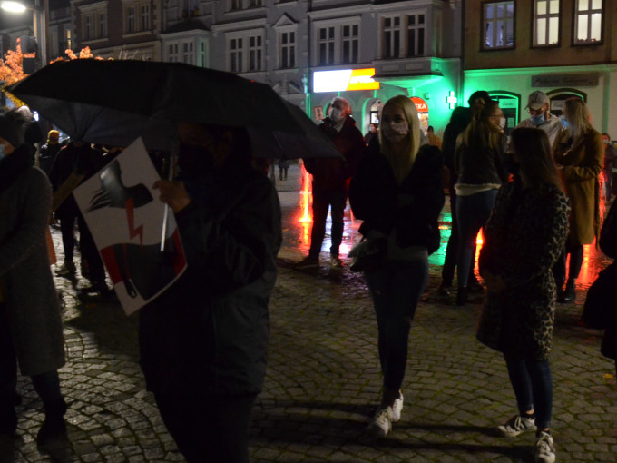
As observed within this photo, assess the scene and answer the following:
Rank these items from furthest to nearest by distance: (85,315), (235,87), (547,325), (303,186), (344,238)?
1. (303,186)
2. (344,238)
3. (85,315)
4. (547,325)
5. (235,87)

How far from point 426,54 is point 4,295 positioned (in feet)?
103

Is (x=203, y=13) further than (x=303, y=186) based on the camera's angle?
Yes

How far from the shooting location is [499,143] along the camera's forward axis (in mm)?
7162

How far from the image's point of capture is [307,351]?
5.99 metres

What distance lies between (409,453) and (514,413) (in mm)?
942

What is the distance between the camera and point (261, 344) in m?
2.54

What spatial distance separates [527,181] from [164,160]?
200cm

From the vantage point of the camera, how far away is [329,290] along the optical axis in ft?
27.1

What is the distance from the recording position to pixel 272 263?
99.4 inches

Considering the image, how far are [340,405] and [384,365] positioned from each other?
0.54m

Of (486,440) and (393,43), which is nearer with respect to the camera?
(486,440)

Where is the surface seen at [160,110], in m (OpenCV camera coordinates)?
(-0.46, -0.38, 2.23)

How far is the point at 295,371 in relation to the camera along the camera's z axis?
548 cm

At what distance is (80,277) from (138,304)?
7353mm

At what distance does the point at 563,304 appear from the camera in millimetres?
7328

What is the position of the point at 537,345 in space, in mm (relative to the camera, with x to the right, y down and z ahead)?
(1241, 617, 3842)

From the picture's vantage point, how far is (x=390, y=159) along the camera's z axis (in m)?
4.40

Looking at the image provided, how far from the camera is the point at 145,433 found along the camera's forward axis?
4413mm

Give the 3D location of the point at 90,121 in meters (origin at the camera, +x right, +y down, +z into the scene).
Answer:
(-1.02, -0.52, 3.38)

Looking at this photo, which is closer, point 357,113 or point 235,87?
point 235,87

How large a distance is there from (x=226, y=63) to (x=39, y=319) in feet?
133

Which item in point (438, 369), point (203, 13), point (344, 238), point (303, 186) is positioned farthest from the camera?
point (203, 13)
